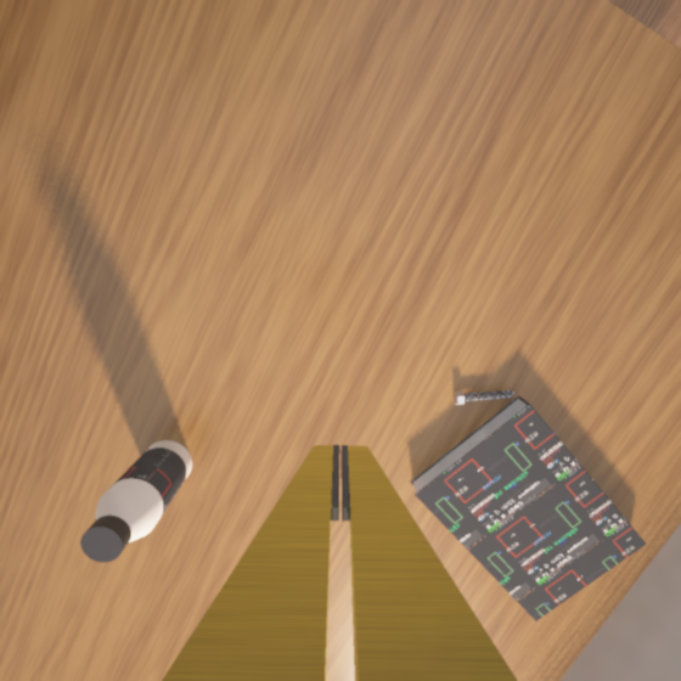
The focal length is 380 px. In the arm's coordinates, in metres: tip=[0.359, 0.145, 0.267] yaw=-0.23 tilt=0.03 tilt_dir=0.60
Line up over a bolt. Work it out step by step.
Bolt: pixel (480, 395)
Going straight down, the gripper lands at: (335, 333)
Gap right in the image ≈ 0.144 m
Gap up in the image ≈ -0.059 m
Image right, in the arm's axes = (cos(yaw), sin(yaw)) = (cos(-0.23), sin(-0.23)) = (0.974, -0.228)
Image up, in the arm's axes = (-sin(yaw), cos(yaw)) = (0.228, 0.974)
Move = gap right * image right + gap up * image up = 0.144 * (0.974, -0.228) + (-0.059) * (0.228, 0.974) = (0.127, -0.090) m
Target = tip + move = (0.359, 0.145) + (0.127, -0.090) = (0.486, 0.055) m
Distance to move = sqrt(0.127^2 + (-0.090)^2) = 0.156 m
Lined up before the move (within 0.02 m)? 0.156 >= 0.02, so no
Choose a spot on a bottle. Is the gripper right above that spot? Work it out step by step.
Bottle: pixel (136, 500)
Going straight down, the gripper lands at: (335, 333)
Gap right in the image ≈ -0.156 m
Gap up in the image ≈ -0.120 m
Image right, in the arm's axes = (cos(yaw), sin(yaw)) = (cos(-0.23), sin(-0.23)) = (0.974, -0.228)
Image up, in the arm's axes = (-sin(yaw), cos(yaw)) = (0.228, 0.974)
Move = gap right * image right + gap up * image up = -0.156 * (0.974, -0.228) + (-0.120) * (0.228, 0.974) = (-0.179, -0.081) m
Target = tip + move = (0.359, 0.145) + (-0.179, -0.081) = (0.180, 0.064) m
Distance to move = sqrt((-0.179)^2 + (-0.081)^2) = 0.196 m
Lined up (within 0.02 m)? 0.196 >= 0.02, so no
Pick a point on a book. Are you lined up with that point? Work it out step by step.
Book: pixel (527, 510)
Going straight down, the gripper lands at: (335, 333)
Gap right in the image ≈ 0.197 m
Gap up in the image ≈ -0.175 m
Image right, in the arm's axes = (cos(yaw), sin(yaw)) = (cos(-0.23), sin(-0.23)) = (0.974, -0.228)
Image up, in the arm's axes = (-sin(yaw), cos(yaw)) = (0.228, 0.974)
Move = gap right * image right + gap up * image up = 0.197 * (0.974, -0.228) + (-0.175) * (0.228, 0.974) = (0.152, -0.215) m
Target = tip + move = (0.359, 0.145) + (0.152, -0.215) = (0.511, -0.070) m
Distance to move = sqrt(0.152^2 + (-0.215)^2) = 0.263 m
Lined up (within 0.02 m)? 0.263 >= 0.02, so no
